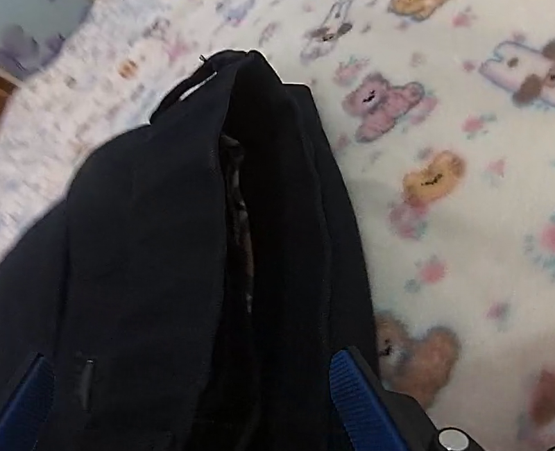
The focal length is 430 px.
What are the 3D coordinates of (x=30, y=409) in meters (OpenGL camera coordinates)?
(-0.057, -0.044, -0.082)

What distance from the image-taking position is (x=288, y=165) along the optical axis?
0.535ft

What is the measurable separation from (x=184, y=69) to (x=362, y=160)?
8.94 inches

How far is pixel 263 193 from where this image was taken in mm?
162

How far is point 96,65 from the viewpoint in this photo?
2.391 feet

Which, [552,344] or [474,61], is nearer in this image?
[552,344]

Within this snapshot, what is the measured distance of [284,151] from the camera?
16.6 centimetres

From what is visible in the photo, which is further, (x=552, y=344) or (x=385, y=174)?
(x=385, y=174)

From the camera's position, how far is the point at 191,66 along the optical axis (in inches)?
12.86

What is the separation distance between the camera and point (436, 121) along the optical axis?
5.90 inches

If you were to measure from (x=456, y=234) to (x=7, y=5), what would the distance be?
2441 millimetres

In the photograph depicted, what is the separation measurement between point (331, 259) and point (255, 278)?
0.03 meters

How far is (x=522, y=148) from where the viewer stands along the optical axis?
121 millimetres

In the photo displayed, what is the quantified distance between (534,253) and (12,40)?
8.334 feet

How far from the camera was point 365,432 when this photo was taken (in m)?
0.09

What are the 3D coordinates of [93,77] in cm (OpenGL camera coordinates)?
(-30.9, 26.3, -66.3)

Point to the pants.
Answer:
[194,291]

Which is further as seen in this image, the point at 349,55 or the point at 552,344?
the point at 349,55
